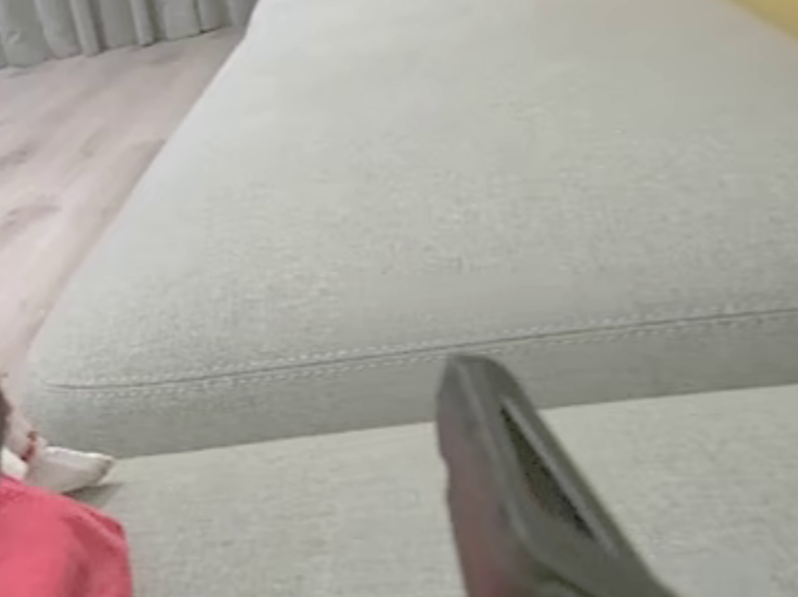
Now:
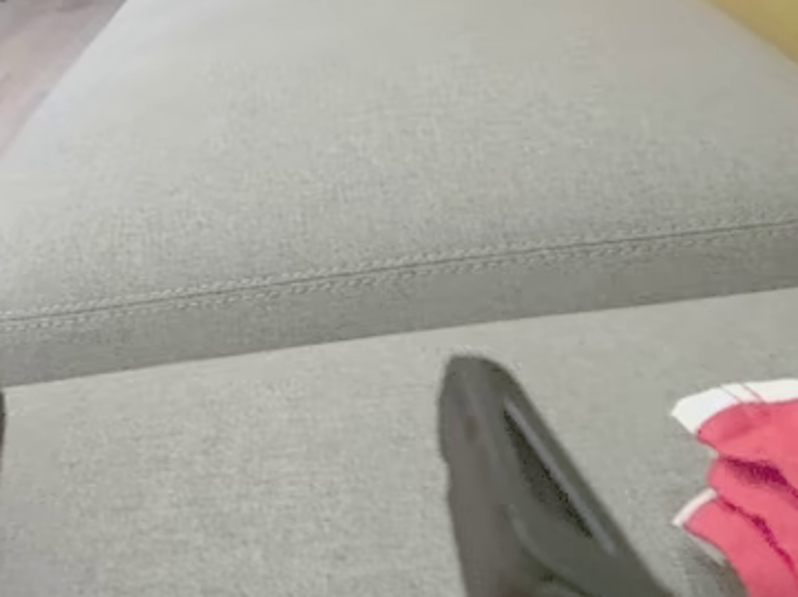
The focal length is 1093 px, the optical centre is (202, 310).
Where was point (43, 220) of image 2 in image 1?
[165, 285]
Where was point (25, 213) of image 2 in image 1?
[147, 278]
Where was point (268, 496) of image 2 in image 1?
[430, 584]
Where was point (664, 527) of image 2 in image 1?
out of view
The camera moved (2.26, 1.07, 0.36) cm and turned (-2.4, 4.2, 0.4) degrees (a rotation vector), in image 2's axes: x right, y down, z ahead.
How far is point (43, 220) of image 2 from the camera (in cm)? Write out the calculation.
Same point in image 1: (165, 285)
Lens distortion: small
Corrected for the turn = (165, 285) rotated by (2.4, -4.2, -0.4) degrees = (84, 239)
Shift in x = 84 - 43 = 41 px
Pixels from centre = 84 - 202 = -118 px
Depth = (focal length · move right - pixels from centre · move ahead) / shift = (1093 · 2.26 - (-118) · 0.36) / 41 = (2470.18 - (-42.48)) / 41 = 2512.66 / 41 = 61.3 cm
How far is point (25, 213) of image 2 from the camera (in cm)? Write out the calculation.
Same point in image 1: (147, 278)
Lens distortion: small
Corrected for the turn = (147, 278) rotated by (2.4, -4.2, -0.4) degrees = (66, 232)
Shift in x = 66 - 25 = 41 px
Pixels from centre = 66 - 202 = -136 px
Depth = (focal length · move right - pixels from centre · move ahead) / shift = (1093 · 2.26 - (-136) · 0.36) / 41 = (2470.18 - (-48.96)) / 41 = 2519.14 / 41 = 61.4 cm
